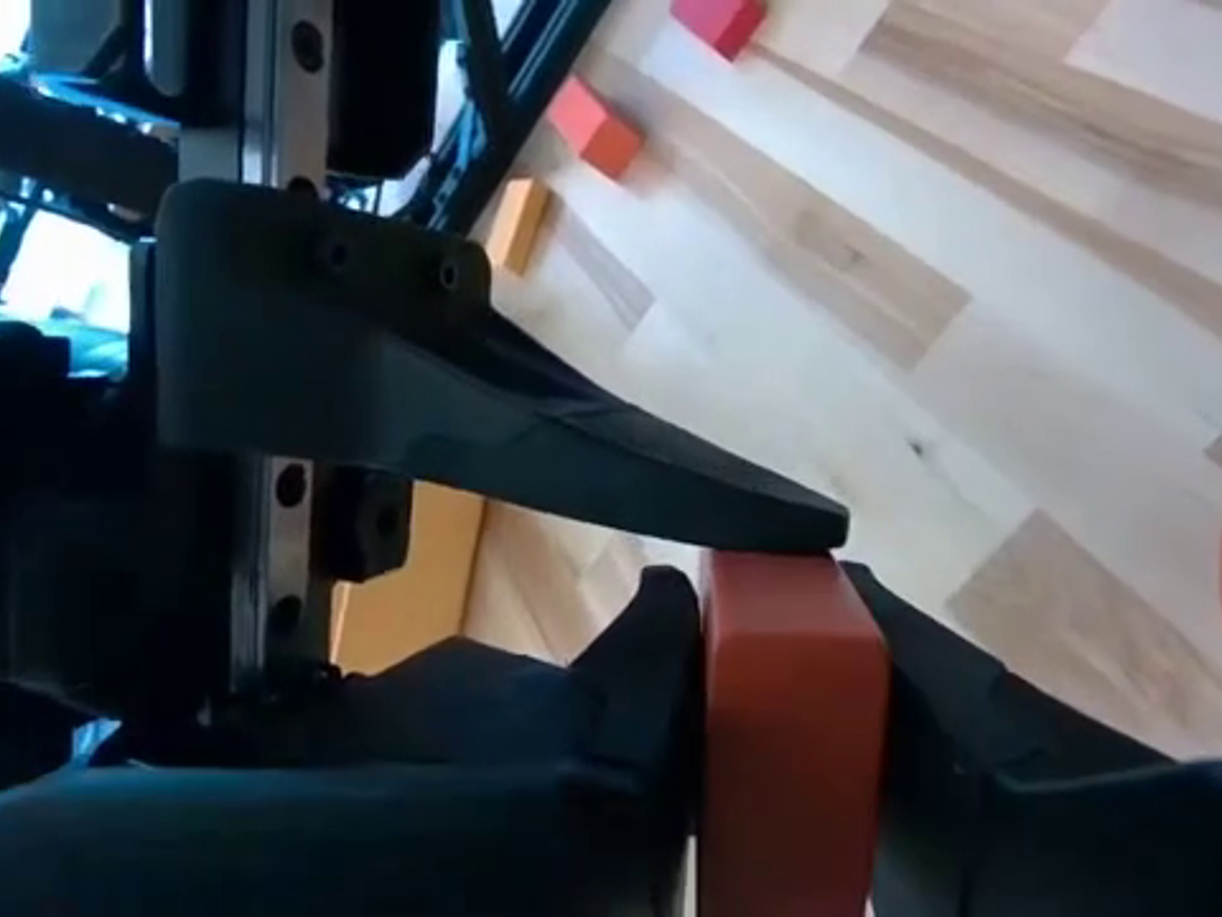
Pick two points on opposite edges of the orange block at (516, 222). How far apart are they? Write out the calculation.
True span ≈ 5.8 cm
Edge pixels: (502, 265), (531, 178)
Span in the image = sqrt((531 - 502)^2 + (265 - 178)^2) = 92 px
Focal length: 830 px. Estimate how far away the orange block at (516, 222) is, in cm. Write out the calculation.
Depth = focal length * true span / span in the image = 830 * 5.8 / 92 = 52.3 cm
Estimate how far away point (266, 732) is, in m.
0.128
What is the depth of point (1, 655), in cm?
11.4
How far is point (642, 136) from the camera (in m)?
0.475
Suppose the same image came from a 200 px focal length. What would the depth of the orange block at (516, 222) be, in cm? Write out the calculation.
Depth = focal length * true span / span in the image = 200 * 5.8 / 92 = 12.6 cm
